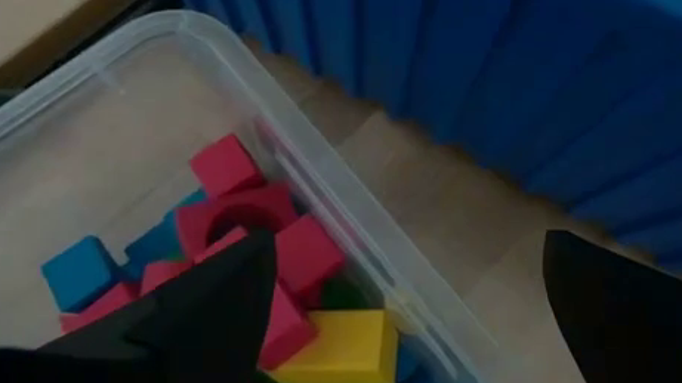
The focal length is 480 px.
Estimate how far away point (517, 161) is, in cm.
26.1
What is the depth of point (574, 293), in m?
0.094
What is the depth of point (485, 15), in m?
0.159
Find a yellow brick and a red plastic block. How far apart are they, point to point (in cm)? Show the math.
Yellow brick: at (346, 360), depth ≈ 22.2 cm
Red plastic block: at (225, 167), depth ≈ 26.4 cm
Difference in the image plane ≈ 11.3 cm
Depth difference = 26.4 - 22.2 = 4.2 cm
Straight-line distance = √(difference in the image plane² + depth difference²) = √(11.3² + 4.2²) = 12.1 cm
